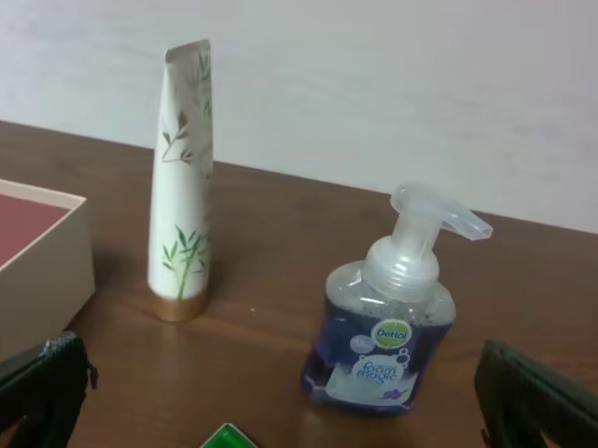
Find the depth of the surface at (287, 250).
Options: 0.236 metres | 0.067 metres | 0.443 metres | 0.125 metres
0.443 metres
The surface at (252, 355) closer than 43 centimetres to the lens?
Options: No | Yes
Yes
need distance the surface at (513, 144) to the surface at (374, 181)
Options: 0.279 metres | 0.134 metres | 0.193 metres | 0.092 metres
0.193 metres
